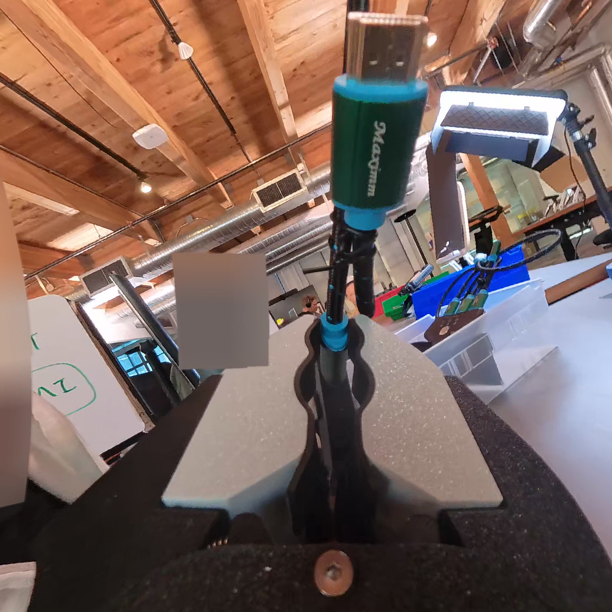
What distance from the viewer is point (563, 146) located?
3710 millimetres

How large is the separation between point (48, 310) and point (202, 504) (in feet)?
2.40

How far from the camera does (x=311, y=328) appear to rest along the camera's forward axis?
116mm

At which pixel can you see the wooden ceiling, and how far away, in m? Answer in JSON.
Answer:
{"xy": [111, 46], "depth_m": 2.956}

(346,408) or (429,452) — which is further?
(346,408)

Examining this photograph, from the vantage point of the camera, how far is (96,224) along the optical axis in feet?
14.57

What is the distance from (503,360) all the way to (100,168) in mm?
4740

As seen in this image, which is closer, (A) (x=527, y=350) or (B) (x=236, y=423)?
(B) (x=236, y=423)

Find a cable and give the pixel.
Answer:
(332, 355)

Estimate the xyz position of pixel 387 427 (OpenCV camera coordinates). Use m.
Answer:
(0.019, 0.029, 0.075)

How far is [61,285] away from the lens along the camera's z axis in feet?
17.53

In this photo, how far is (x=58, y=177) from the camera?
13.196ft

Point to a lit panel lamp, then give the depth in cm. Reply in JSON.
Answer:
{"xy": [498, 121], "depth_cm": 77.7}

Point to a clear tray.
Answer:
(498, 329)

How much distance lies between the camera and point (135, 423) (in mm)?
606

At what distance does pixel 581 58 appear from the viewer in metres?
4.40

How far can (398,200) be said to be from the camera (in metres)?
0.09

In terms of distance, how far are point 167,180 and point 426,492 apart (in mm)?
5328

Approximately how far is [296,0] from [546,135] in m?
3.34

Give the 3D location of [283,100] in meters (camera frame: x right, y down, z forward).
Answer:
(-0.191, -2.018, 3.676)

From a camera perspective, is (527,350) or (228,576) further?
(527,350)
